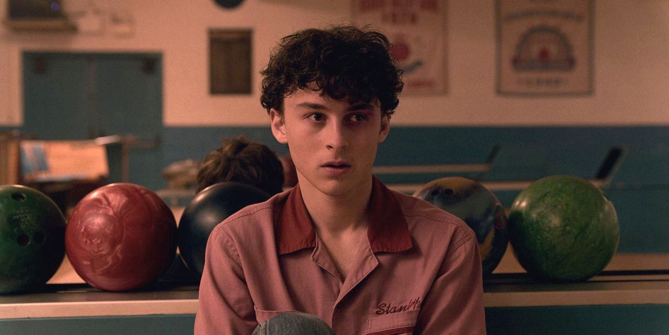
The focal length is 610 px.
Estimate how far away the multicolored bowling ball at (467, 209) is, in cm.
183.7
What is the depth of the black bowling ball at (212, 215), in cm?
179.9
